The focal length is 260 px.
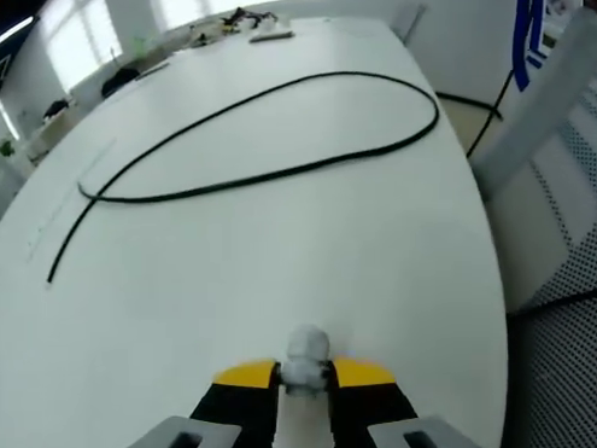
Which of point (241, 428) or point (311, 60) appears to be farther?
point (311, 60)

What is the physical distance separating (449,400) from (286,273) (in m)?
0.129

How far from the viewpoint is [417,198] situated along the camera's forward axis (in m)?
0.191

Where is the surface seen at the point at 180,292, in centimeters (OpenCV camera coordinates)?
(-8.5, 4.7, 16.3)

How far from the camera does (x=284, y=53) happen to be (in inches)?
22.02

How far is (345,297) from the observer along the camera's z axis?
0.148 metres

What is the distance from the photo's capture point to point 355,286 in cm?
15.1

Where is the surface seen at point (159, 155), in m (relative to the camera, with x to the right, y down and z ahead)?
(-0.183, -0.095, 0.296)

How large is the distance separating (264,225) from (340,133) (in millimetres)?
140

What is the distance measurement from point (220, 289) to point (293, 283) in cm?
5.0

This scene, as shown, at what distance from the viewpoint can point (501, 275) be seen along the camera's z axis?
0.146 metres

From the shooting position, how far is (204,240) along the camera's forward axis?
190mm

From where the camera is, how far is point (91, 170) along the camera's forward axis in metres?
0.331

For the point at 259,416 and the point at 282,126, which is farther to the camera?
the point at 282,126

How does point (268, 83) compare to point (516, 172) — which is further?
point (268, 83)

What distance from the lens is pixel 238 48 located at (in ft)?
2.422

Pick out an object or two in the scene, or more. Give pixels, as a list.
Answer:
- small white cable gland (306, 348)

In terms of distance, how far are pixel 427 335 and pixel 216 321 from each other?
0.130m
